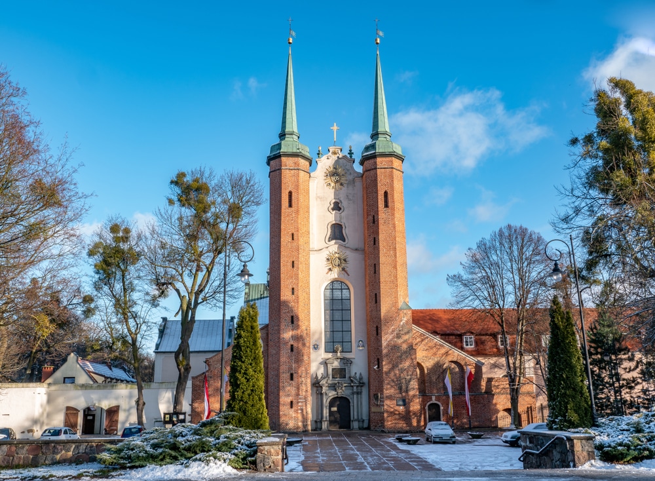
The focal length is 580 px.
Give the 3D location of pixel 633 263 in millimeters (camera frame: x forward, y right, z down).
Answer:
(19562, 10330, 762)

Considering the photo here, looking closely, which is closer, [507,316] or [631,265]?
[631,265]

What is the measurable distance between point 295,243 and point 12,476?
23266 millimetres

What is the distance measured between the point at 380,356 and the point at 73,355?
81.1 ft

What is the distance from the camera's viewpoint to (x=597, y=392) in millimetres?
34688

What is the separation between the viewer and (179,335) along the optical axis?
49125mm

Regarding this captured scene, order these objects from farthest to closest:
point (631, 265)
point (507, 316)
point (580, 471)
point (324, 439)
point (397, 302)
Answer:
point (507, 316)
point (397, 302)
point (324, 439)
point (631, 265)
point (580, 471)

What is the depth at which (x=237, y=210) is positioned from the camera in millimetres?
31797

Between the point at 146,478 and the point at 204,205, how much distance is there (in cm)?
1887

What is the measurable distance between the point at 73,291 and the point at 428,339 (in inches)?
909

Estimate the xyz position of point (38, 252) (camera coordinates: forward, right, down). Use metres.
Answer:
(16.34, -8.15, 0.34)

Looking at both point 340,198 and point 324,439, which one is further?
point 340,198

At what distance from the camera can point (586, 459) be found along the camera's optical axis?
1495 cm

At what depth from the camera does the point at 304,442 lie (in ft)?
89.5

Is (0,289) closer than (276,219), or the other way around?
(0,289)

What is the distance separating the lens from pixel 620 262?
19281mm

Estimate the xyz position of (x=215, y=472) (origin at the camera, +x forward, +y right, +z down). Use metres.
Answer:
(14.52, -2.80, 5.80)

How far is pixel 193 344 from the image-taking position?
48531 mm

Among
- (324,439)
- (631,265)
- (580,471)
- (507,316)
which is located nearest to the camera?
(580,471)

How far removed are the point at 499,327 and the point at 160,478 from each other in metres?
33.7

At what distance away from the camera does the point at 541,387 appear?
36875 millimetres

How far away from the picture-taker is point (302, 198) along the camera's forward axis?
37.1 metres

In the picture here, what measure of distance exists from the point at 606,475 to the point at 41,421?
35.5 metres
